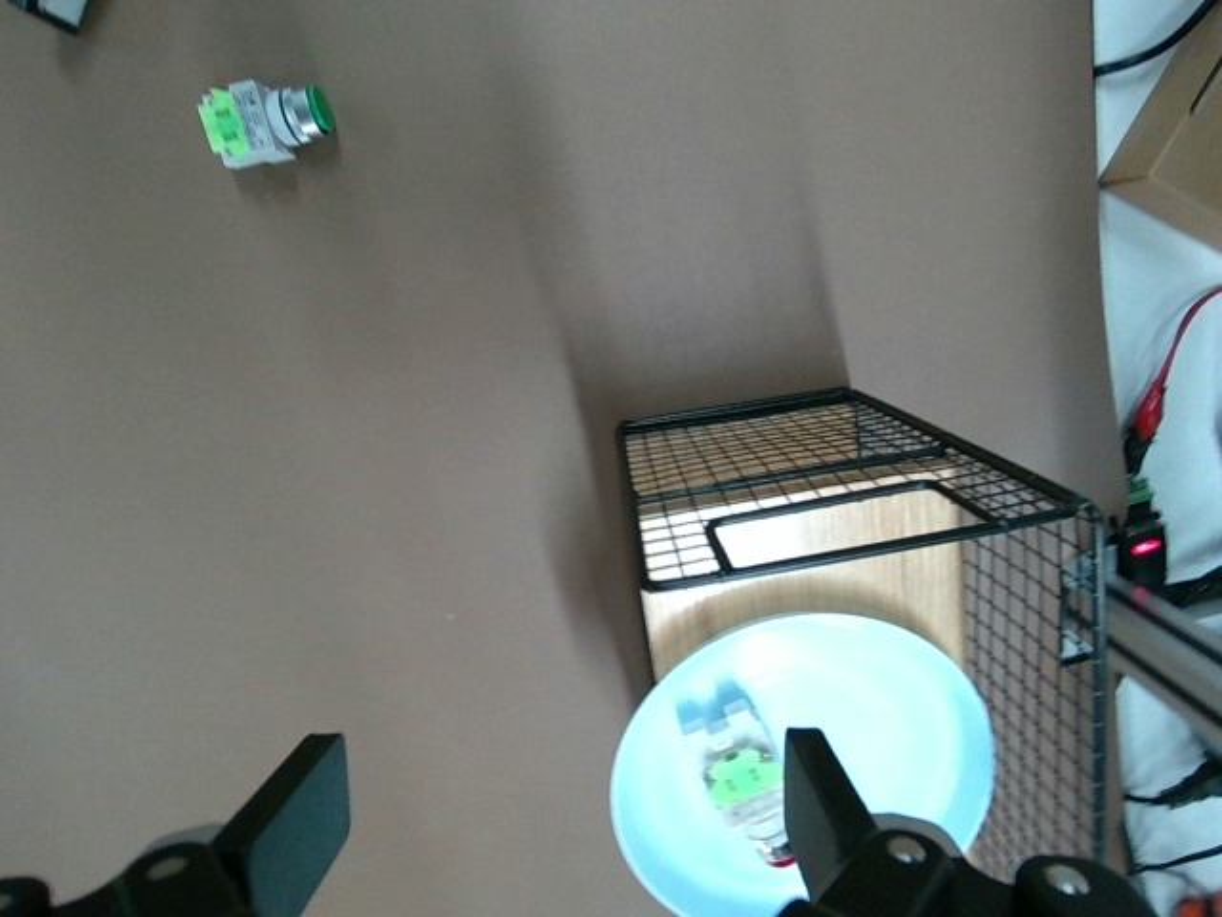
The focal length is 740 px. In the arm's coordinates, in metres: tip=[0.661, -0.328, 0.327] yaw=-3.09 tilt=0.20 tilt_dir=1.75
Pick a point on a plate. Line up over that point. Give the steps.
Plate: at (898, 726)
Spot straight below the gripper: (586, 415)
Error right in the image: about 0.154 m
Error up in the image: about -0.126 m
Image right, in the arm's axes = (cos(yaw), sin(yaw)) = (cos(-3.09), sin(-3.09)) = (-0.999, -0.052)
Image up, in the arm's axes = (-sin(yaw), cos(yaw)) = (0.052, -0.999)
Move = error right * image right + error up * image up = 0.154 * (-0.999, -0.052) + (-0.126) * (0.052, -0.999) = (-0.160, 0.118) m
Target = tip + move = (0.661, -0.328) + (-0.160, 0.118) = (0.501, -0.210) m
Distance to move = sqrt((-0.160)^2 + 0.118^2) = 0.199 m
Already lined up (within 0.02 m)? 0.199 >= 0.02, so no
